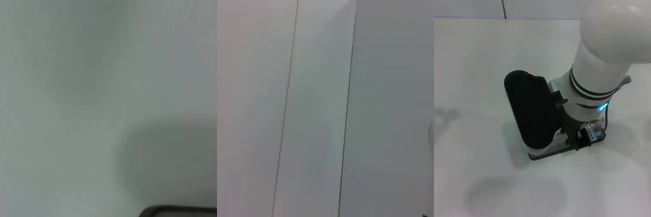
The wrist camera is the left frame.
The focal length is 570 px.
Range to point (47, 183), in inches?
Around 8.9 inches.

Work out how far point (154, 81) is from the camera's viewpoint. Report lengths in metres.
Around 0.244 metres.

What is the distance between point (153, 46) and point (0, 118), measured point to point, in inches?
Around 2.8 inches.

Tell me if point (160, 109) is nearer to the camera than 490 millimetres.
Yes.

